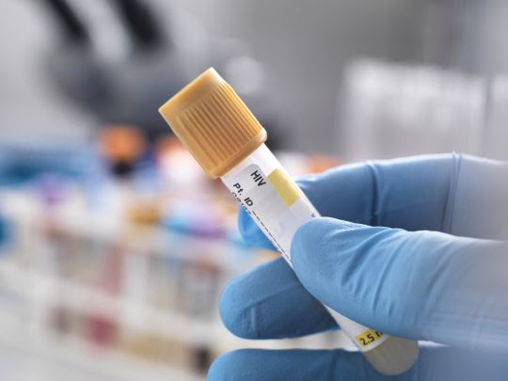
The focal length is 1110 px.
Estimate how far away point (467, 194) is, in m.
0.28
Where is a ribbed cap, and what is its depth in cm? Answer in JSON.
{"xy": [214, 123], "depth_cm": 25.6}
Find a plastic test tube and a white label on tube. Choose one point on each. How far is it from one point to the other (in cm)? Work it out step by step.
Plastic test tube: at (261, 187), depth ≈ 26.0 cm
White label on tube: at (284, 223), depth ≈ 26.3 cm
Difference in the image plane ≈ 1.0 cm
Depth difference = 26.3 - 26.0 = 0.3 cm
Straight-line distance = sqrt(difference in the image plane^2 + depth difference^2) = sqrt(1.0^2 + 0.3^2) = 1.0 cm
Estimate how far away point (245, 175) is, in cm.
25.9
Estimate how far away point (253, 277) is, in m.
0.29
